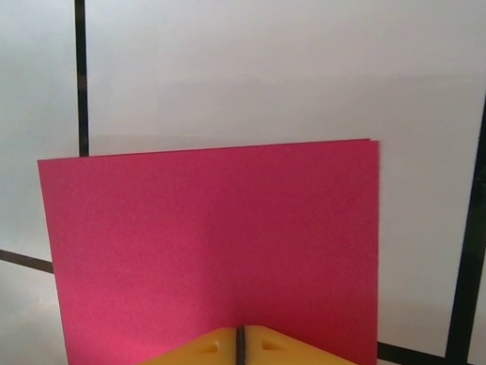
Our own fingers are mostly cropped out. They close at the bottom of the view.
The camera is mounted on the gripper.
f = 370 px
For the jaws to reach the pink paper sheet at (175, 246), they need to travel 0.02 m to the left, 0.02 m up and 0.01 m forward.
